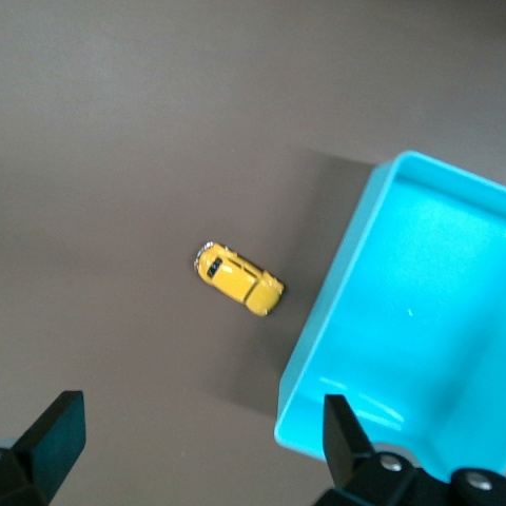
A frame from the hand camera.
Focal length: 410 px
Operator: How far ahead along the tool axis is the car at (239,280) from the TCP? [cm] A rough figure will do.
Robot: 30 centimetres
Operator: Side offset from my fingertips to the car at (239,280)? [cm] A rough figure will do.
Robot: right 2 centimetres
